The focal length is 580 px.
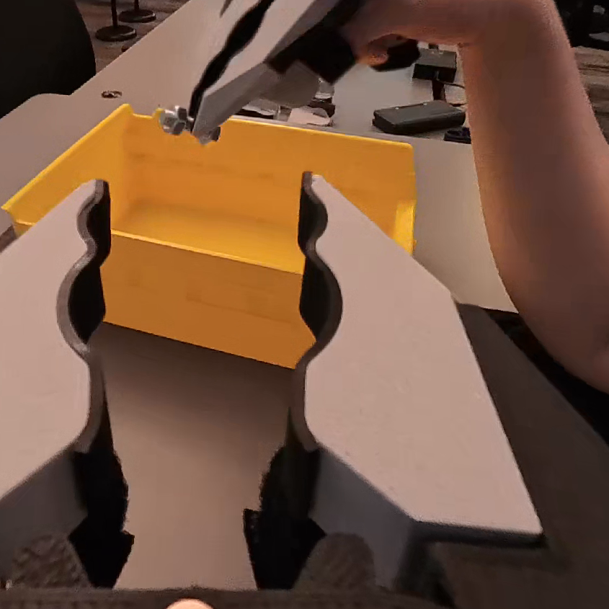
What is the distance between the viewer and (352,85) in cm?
99.3

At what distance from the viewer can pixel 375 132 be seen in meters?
0.853

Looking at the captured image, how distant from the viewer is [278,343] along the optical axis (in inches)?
16.66

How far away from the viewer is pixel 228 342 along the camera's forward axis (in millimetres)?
435

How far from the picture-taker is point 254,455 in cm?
38.7

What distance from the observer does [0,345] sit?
0.080 meters

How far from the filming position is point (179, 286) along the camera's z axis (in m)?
0.400

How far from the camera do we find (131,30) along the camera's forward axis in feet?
10.384
